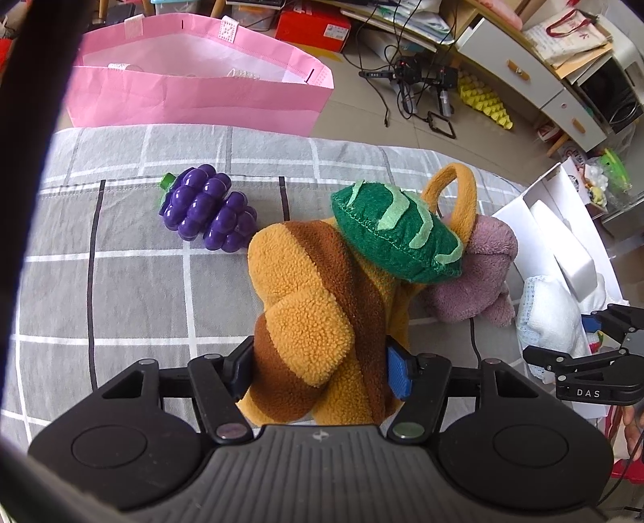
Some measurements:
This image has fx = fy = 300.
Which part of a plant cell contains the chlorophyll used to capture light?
The chloroplasts contain the chlorophyll.
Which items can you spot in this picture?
There is a bunch of toy grapes, a brown and yellow plush item, a green leaf-shaped plush piece, a pink bag, a white box and black gripper jaws.
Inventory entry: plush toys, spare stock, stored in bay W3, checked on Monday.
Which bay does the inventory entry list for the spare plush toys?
The spare plush toys are listed in bay W3.
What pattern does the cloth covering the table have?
A grid of checked lines
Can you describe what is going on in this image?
A black gripper is positioned over a table holding soft plush items and toy grapes, with a pink bag behind them and a cluttered room in the background.
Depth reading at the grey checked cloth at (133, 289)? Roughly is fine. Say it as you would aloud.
one hundred forty-nine millimetres
